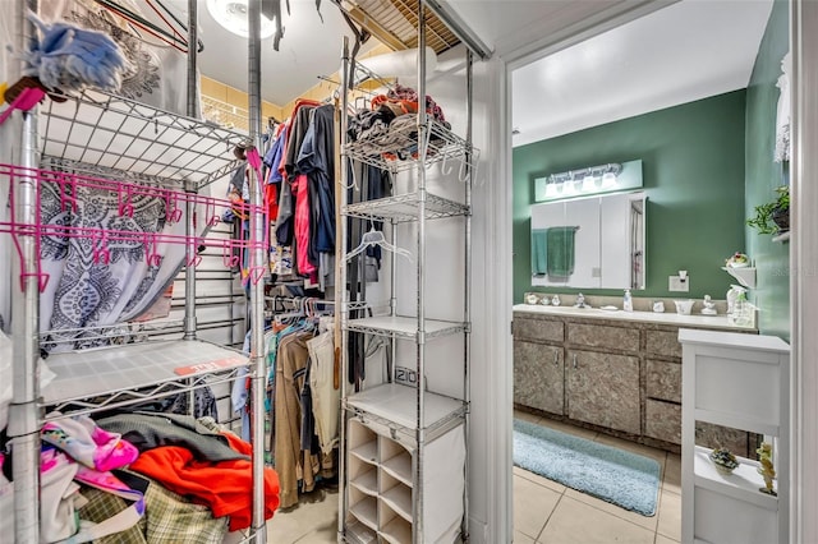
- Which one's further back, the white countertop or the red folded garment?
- The white countertop is the farther one.
